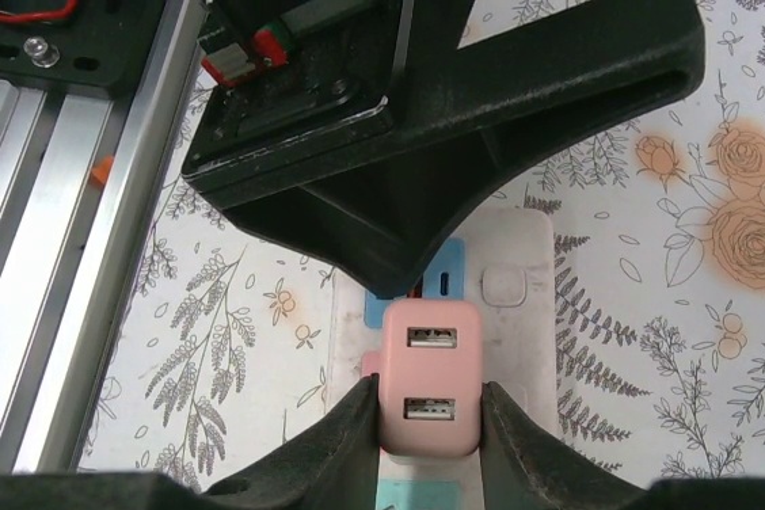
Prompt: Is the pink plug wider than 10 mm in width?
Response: yes

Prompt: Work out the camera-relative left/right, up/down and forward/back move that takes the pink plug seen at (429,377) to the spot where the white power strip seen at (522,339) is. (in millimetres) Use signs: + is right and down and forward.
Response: (+31, -8, +52)

